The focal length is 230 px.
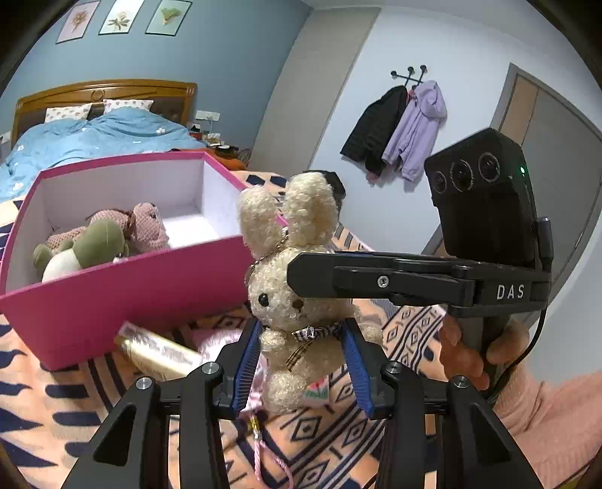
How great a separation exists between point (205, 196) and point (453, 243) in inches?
14.34

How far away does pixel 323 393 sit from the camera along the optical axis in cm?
19.1

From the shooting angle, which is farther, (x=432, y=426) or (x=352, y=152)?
(x=352, y=152)

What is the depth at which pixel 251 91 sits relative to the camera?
1.80 meters

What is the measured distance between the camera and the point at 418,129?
1.11m

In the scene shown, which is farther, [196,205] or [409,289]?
[196,205]

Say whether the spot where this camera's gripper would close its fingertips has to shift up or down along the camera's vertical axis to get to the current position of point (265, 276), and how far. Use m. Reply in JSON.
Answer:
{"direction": "up", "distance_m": 0.030}

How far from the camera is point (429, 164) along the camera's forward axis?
0.15m

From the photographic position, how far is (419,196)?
51.51 inches

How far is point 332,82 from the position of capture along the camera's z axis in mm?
1485

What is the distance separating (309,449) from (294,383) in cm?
12.6

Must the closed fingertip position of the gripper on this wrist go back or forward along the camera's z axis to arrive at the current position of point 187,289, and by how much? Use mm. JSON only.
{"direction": "forward", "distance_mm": 57}

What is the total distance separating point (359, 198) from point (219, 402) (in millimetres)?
1707

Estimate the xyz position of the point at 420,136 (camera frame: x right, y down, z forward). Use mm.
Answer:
(717, -790, 1124)

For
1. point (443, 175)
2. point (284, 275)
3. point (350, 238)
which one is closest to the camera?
point (284, 275)

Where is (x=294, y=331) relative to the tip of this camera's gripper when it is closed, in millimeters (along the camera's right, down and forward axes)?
(-4, -2, -18)

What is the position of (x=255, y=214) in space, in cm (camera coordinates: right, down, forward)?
(-2.3, -2.5, 10.7)

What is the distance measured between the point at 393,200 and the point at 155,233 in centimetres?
149.4

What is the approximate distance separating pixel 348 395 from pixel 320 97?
82.42 inches

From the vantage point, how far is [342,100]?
1485mm

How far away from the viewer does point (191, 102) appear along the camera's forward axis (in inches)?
58.53

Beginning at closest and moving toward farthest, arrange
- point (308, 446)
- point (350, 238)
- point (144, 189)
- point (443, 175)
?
point (443, 175), point (308, 446), point (144, 189), point (350, 238)

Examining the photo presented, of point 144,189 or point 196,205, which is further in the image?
point 196,205

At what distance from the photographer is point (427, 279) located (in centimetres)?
8.0

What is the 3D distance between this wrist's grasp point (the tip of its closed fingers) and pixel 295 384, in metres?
0.04

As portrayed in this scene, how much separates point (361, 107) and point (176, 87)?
5.065ft

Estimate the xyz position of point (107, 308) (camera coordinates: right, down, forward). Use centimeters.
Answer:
(-15.0, 3.3, 12.9)
